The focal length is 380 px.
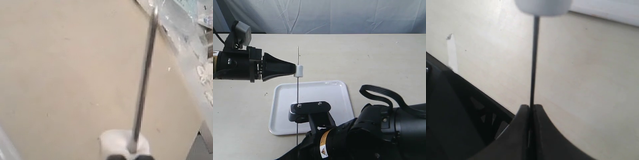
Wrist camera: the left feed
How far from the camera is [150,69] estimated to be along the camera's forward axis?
72.5 centimetres

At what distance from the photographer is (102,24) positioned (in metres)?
0.628

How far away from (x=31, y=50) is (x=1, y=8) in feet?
0.184

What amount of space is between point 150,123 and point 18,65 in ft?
0.944

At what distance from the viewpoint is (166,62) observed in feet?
2.645

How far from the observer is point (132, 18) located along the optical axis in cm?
74.2

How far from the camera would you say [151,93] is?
68.1cm

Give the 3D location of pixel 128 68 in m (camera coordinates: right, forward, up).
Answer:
(0.037, 0.644, 0.020)

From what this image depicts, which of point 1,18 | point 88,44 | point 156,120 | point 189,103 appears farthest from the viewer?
point 189,103

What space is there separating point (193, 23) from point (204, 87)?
162 mm

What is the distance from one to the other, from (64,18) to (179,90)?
0.362m

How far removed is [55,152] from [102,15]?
0.296 metres

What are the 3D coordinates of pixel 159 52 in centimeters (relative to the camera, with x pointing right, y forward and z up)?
(11.1, 79.3, 5.7)

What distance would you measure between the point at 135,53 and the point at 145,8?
13.5 centimetres

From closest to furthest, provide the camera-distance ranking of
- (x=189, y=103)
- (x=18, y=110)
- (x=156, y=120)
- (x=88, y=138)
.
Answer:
(x=18, y=110) → (x=88, y=138) → (x=156, y=120) → (x=189, y=103)

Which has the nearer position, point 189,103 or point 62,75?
point 62,75

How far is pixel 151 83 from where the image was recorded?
0.700 metres

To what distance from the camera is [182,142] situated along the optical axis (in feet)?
2.351

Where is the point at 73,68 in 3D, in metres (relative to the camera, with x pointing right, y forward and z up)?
(-0.044, 0.507, 0.015)

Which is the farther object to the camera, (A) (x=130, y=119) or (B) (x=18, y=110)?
(A) (x=130, y=119)

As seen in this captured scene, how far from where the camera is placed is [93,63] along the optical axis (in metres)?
0.555

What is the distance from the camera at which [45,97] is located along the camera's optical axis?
0.439 m
